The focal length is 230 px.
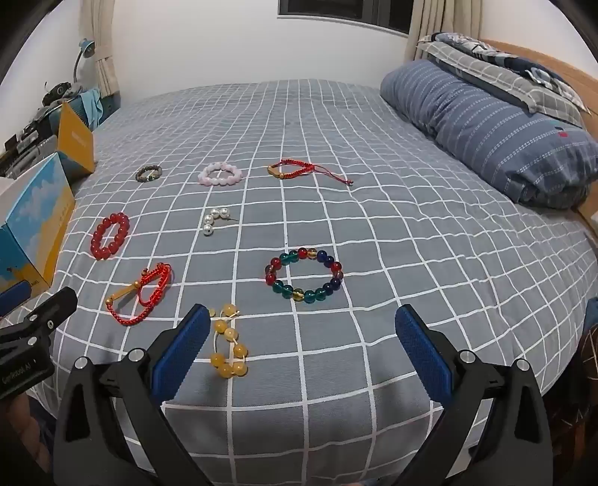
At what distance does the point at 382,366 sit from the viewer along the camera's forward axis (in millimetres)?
146

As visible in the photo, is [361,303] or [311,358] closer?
[311,358]

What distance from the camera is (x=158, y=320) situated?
15.8 cm

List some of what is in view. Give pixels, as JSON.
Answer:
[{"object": "multicolour bead bracelet", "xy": [304, 274]}, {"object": "yellow bead bracelet", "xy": [228, 345]}, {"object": "striped blue pillow", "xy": [497, 131]}]

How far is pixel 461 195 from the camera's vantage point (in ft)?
1.065

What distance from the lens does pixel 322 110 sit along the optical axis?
2.365 ft

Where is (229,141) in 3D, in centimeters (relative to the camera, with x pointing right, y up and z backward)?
(-16.9, 22.8, -46.1)

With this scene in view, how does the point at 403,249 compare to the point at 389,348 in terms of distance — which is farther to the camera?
the point at 403,249

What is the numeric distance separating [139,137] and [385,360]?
0.848 m

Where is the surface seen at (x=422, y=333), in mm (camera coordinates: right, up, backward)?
(49, -38, -83)

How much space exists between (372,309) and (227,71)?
1.265 metres

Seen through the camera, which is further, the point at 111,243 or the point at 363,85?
the point at 363,85

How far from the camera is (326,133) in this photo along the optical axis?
531 millimetres

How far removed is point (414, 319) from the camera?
0.310 feet

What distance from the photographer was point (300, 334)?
0.164m

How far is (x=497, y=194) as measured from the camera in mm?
334

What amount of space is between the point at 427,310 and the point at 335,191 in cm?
19.5

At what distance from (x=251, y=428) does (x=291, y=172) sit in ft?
1.061
